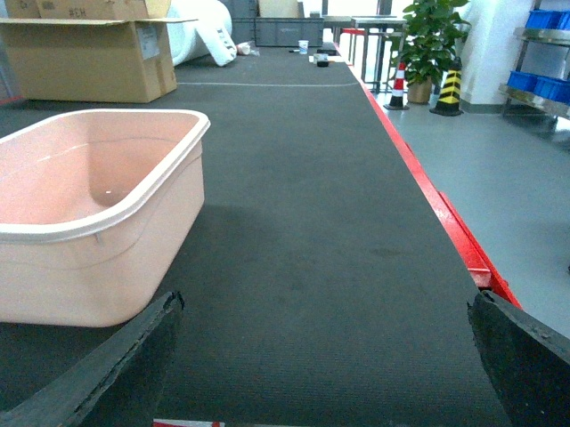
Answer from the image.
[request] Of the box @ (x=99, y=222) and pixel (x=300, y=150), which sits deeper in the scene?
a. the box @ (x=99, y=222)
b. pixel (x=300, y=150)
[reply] b
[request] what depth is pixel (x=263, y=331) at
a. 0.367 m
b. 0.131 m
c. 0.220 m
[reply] a
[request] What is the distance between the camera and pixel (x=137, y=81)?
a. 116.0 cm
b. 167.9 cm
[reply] a
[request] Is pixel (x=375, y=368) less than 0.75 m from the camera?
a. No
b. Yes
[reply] b
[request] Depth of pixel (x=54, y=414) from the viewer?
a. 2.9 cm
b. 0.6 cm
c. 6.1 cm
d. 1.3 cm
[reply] c
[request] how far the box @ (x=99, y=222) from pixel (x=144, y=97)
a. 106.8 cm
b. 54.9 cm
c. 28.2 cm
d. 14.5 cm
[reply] a
